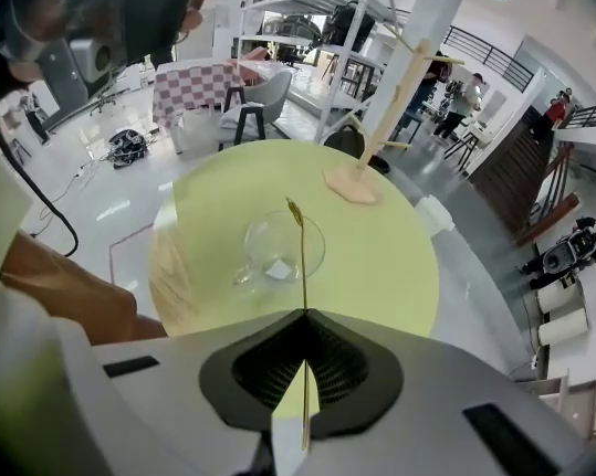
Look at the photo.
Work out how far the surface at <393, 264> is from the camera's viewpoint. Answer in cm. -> ~30.2 cm
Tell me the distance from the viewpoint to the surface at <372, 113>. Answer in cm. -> ~110.3 cm
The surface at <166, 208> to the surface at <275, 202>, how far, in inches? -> ~8.4 in
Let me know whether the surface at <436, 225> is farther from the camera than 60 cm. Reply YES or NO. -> YES
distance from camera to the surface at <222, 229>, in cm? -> ~27.8 cm
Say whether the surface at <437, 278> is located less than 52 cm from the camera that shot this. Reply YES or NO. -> YES
